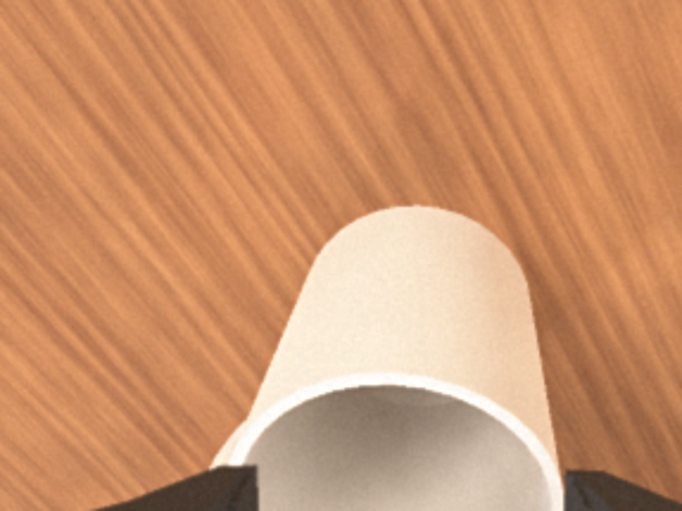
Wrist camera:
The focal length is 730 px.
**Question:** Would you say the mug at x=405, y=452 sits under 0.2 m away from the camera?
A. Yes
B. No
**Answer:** B

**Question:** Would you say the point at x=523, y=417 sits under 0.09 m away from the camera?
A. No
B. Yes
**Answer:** A

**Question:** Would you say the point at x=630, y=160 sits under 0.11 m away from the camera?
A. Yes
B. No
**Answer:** B

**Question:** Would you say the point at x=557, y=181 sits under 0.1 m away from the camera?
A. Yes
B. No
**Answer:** B

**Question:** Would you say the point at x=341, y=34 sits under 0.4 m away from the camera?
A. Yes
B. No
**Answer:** A

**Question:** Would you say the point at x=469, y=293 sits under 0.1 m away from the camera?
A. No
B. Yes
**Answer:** A

